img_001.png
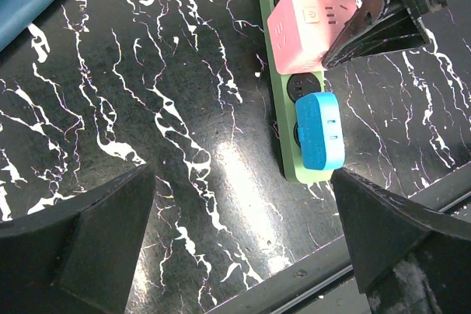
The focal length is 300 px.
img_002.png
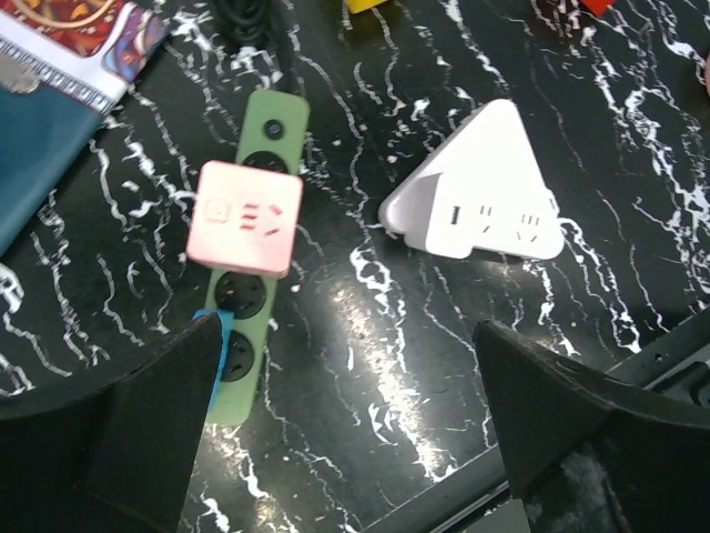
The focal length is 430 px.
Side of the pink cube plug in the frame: left.
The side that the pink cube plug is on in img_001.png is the right.
